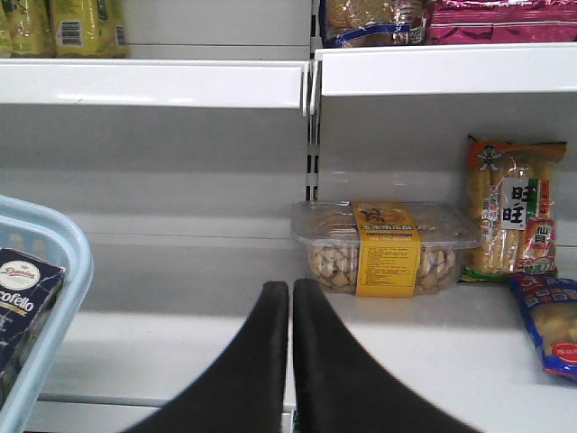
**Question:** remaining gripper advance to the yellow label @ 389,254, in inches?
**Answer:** About 15.1 in along the axis.

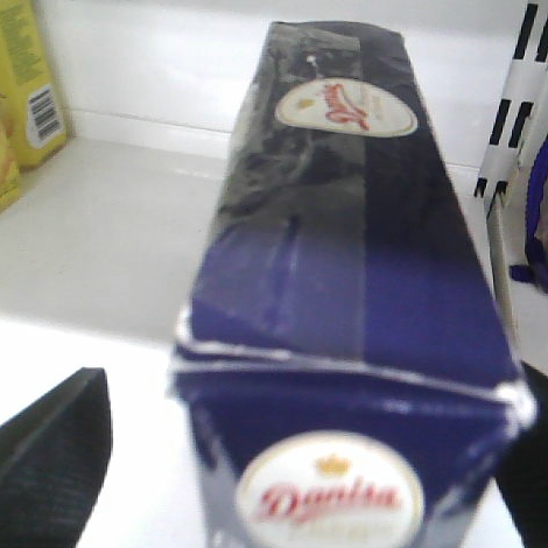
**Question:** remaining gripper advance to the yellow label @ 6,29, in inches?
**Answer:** About 8.8 in along the axis.

